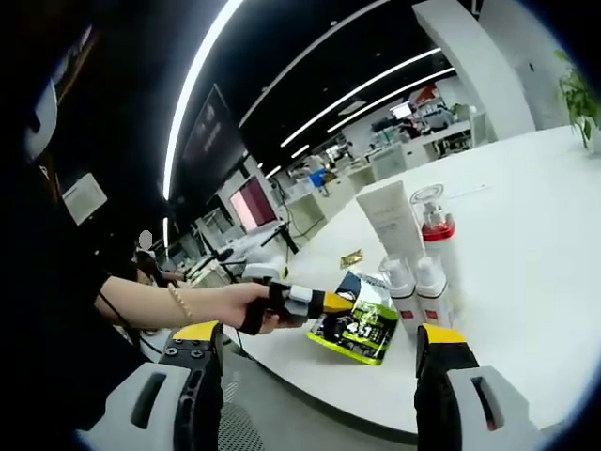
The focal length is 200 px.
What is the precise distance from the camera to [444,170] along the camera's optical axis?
2.318 ft

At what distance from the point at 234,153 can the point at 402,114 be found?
5162mm

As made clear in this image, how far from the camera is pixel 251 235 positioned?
3.309 feet

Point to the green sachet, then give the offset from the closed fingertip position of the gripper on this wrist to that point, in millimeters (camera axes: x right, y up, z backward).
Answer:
(357,322), offset (54, -74, -140)

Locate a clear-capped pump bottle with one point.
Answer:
(434, 235)

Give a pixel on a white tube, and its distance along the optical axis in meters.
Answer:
(392, 221), 0.214 meters

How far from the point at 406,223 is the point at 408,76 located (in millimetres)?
6197

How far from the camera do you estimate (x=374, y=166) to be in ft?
5.819

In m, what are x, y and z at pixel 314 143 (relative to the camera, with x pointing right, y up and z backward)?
(0.033, 2.712, -5.464)

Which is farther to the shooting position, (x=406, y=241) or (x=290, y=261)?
(x=290, y=261)

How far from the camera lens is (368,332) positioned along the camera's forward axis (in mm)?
252

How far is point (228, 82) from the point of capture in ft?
6.474

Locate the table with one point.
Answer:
(526, 282)

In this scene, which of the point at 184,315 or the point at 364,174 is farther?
the point at 364,174

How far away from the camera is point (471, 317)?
0.178 metres

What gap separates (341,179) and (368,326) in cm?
272.8

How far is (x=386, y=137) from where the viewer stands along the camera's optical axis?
448.2 centimetres

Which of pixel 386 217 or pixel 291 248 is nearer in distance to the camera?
pixel 386 217

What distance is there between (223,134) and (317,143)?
5360 millimetres

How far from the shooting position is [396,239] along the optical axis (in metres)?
0.221

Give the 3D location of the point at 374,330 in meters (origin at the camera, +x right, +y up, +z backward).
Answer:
(0.088, -0.137, -0.252)
